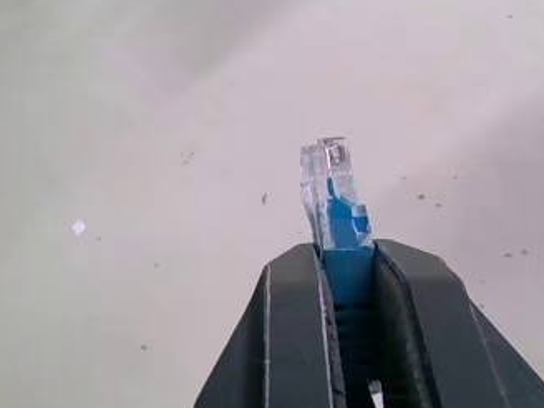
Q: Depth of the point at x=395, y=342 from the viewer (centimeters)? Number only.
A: 7.5
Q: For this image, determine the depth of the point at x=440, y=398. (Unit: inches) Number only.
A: 2.5
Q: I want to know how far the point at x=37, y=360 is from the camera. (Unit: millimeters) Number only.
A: 205
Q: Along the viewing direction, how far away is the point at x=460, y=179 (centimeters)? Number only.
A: 19.0
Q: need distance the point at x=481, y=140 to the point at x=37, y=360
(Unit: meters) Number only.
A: 0.153
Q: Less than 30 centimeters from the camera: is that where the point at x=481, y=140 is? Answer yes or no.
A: yes
